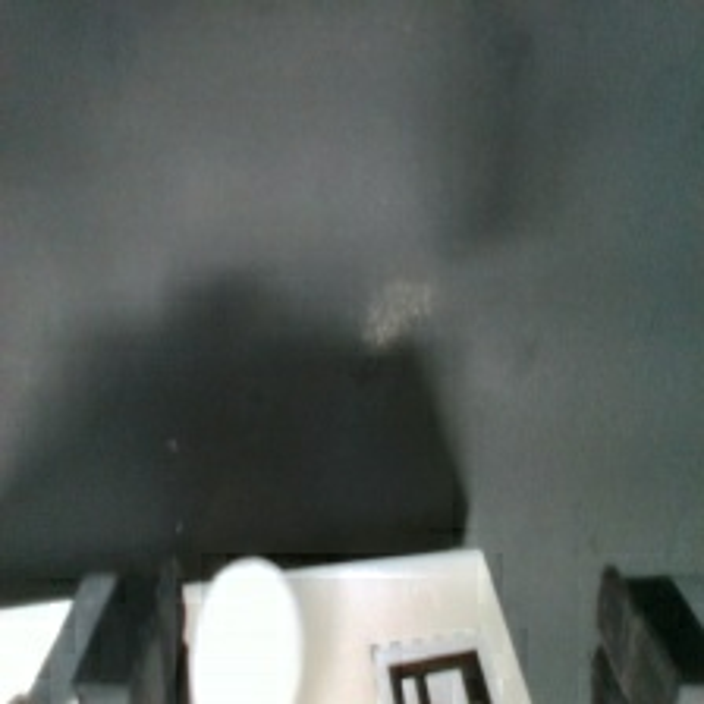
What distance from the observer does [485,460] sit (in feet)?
0.397

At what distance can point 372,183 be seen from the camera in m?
0.093

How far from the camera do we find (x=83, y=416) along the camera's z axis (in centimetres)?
9.5

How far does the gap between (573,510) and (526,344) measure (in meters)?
0.038

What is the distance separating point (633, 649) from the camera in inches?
3.01

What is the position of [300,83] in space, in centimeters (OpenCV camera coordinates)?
(-1.0, -2.5, 8.4)

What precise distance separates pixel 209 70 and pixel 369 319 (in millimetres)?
40

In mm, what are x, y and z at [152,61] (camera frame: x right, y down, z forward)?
(-32, -25, 79)

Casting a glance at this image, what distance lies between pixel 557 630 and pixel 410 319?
0.084 m

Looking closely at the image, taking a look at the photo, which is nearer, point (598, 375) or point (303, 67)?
point (303, 67)

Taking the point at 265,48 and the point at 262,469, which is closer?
the point at 265,48

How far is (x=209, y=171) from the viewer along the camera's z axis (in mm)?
86

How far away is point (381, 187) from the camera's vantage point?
0.093 m

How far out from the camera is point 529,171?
9.9 cm

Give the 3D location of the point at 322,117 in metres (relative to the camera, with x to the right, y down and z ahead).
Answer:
(-0.006, -0.023, 0.087)

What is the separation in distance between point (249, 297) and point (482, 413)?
0.056 metres

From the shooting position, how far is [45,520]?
0.100 meters

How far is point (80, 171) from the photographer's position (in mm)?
81

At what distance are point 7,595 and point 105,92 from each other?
0.062 metres
